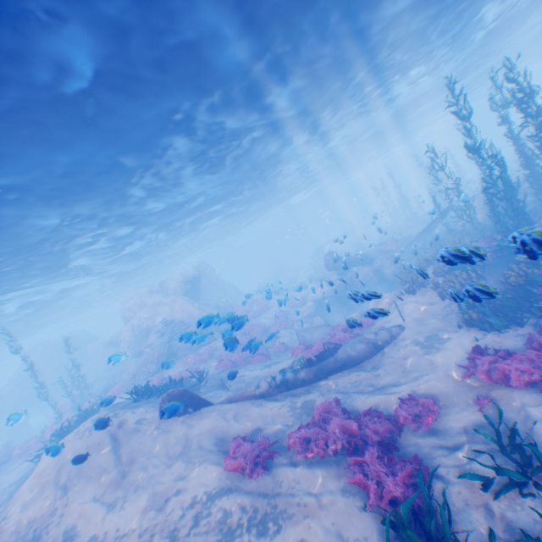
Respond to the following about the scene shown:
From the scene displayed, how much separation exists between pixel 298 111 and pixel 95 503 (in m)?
20.2

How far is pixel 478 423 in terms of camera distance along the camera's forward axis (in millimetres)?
6109

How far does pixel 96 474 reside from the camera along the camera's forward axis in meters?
8.48

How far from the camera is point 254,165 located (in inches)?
866

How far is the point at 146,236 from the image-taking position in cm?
2527

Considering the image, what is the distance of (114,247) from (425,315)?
23860mm

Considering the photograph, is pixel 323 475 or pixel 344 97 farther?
pixel 344 97

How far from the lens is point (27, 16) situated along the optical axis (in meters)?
6.04

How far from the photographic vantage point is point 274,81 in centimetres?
1286

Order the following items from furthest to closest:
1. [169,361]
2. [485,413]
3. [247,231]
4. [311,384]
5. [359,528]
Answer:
[247,231] → [169,361] → [311,384] → [485,413] → [359,528]

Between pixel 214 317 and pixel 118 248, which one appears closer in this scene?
pixel 214 317

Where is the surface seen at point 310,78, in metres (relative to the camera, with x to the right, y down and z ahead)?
(2.05, -10.04, 14.12)

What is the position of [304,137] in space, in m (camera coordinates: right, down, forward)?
(2.68, -10.71, 21.75)

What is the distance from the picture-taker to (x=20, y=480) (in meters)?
13.0

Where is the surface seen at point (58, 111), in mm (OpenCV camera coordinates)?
(-6760, -5067, 8602)

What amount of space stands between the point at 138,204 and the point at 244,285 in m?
42.9

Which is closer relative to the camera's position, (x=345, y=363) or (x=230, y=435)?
(x=230, y=435)

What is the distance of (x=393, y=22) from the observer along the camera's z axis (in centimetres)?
1319

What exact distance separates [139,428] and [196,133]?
1323cm

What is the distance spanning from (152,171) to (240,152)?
6260 millimetres

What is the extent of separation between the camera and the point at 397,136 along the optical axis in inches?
1628

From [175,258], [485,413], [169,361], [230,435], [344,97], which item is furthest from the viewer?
[175,258]

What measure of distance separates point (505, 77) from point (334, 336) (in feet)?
42.0
